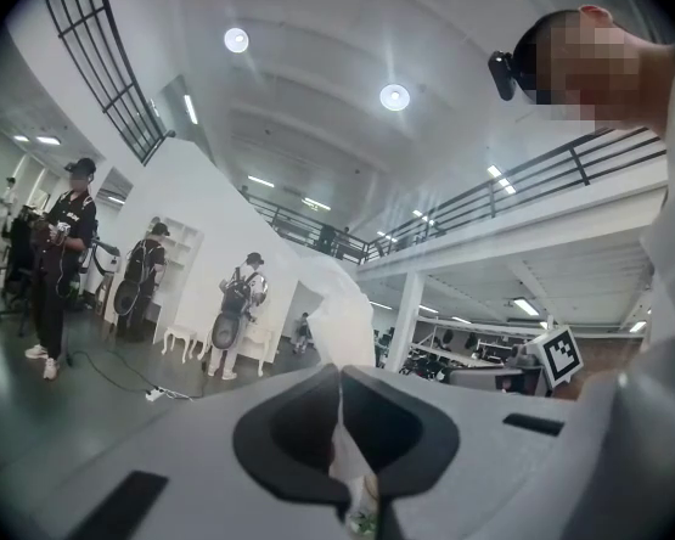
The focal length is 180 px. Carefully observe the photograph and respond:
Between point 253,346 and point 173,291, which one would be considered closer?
point 173,291

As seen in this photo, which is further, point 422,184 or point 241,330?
point 422,184

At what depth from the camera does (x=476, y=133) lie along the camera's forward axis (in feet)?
10.277

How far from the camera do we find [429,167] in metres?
4.518

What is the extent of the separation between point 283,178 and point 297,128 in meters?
2.330

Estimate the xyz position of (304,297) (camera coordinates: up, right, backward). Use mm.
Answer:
(-856, -1032, -5653)

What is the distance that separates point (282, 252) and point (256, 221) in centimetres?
74.6

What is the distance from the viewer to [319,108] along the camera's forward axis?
3.855m

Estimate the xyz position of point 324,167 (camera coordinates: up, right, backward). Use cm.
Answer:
(344.6, -44.8, -571.4)

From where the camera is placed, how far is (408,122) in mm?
3614

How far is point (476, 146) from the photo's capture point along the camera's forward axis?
3.423 metres

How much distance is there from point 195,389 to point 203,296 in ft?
5.364

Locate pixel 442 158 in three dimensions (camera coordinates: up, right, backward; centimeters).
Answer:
(302.1, 278.8, -413.7)

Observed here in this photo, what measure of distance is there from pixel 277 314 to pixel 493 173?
6.123 meters

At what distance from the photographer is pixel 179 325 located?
2.332 metres

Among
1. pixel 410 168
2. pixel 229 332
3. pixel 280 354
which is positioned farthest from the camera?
pixel 410 168

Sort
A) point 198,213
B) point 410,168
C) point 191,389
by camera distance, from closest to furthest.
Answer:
point 191,389 < point 198,213 < point 410,168

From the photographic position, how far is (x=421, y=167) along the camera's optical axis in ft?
15.162

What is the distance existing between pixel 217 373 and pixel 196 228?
2.376 metres

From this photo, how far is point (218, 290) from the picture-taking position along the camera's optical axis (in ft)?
9.189

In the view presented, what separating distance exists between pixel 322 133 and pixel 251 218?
11.340 feet

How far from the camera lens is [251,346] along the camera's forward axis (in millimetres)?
2885

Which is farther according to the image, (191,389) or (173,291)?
(173,291)
